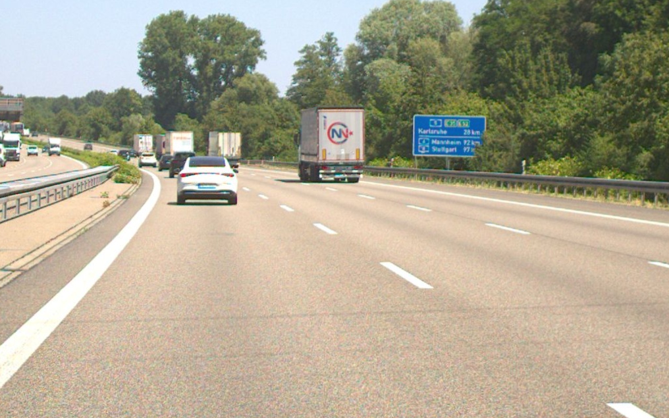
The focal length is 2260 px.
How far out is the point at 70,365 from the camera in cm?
1589

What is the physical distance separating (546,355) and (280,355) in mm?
2011

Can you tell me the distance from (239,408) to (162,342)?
4.61 meters

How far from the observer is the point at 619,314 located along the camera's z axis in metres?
21.1

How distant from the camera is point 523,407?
44.4 ft

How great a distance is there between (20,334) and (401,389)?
4991 millimetres

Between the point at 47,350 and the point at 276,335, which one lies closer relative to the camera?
the point at 47,350

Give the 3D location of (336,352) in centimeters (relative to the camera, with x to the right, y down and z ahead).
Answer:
(2, 108, 1721)

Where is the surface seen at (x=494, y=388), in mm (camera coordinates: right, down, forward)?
(1026, 1150, 14604)

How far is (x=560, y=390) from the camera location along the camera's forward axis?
14536 millimetres

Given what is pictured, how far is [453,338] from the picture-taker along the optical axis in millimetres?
18463

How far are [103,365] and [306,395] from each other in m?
2.25

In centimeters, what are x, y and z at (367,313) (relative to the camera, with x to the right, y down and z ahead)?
(31, 97, 2120)

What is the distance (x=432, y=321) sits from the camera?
20.2 meters

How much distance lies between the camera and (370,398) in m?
14.0

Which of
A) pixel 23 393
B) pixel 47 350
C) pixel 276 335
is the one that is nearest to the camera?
pixel 23 393

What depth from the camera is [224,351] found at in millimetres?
17232

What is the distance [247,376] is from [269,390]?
780 millimetres

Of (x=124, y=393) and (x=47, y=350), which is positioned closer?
(x=124, y=393)

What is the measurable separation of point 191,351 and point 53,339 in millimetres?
1413

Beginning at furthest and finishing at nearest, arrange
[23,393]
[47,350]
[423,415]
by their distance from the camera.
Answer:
1. [47,350]
2. [23,393]
3. [423,415]

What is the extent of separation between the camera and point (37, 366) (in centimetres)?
1581

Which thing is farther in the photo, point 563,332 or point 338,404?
point 563,332
